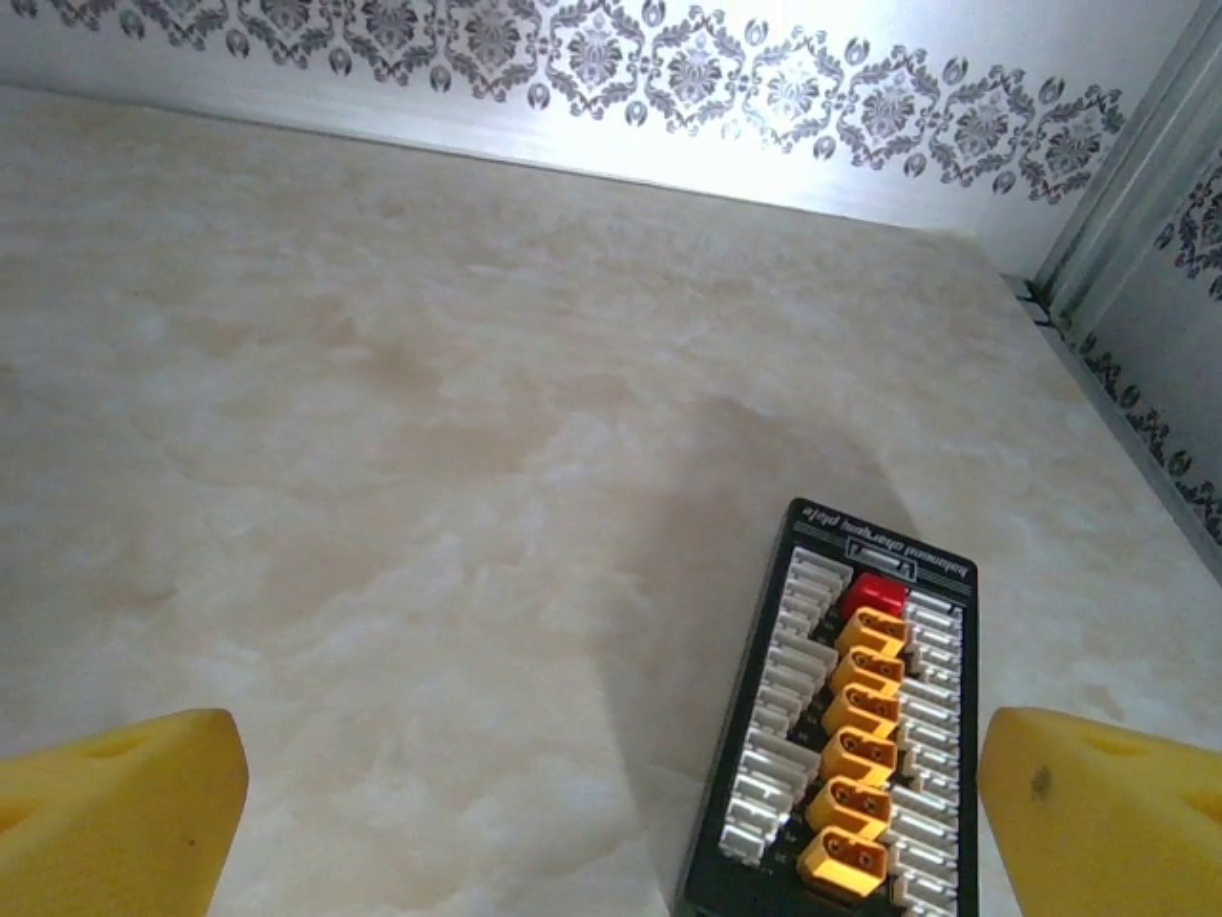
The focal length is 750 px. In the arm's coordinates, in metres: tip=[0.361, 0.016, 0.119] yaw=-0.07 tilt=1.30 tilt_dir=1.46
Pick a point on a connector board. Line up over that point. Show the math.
Connector board: at (848, 746)
Where the gripper would land: below the picture
Error right in the picture ≈ 0.073 m
Error up in the picture ≈ 0.049 m
Picture right, in the arm's axes = (cos(yaw), sin(yaw)) = (cos(-0.07), sin(-0.07)) = (0.998, -0.070)
Picture up, in the arm's axes = (-sin(yaw), cos(yaw)) = (0.070, 0.998)
Move = error right · picture right + error up · picture up = 0.073 · (0.998, -0.070) + 0.049 · (0.070, 0.998) = (0.076, 0.044) m
Goal = tip + move = (0.361, 0.016) + (0.076, 0.044) = (0.437, 0.060) m
Distance to move = √(0.076² + 0.044²) = 0.088 m
Lined up before moving (within 0.02 m)? 0.088 ≥ 0.02, so no
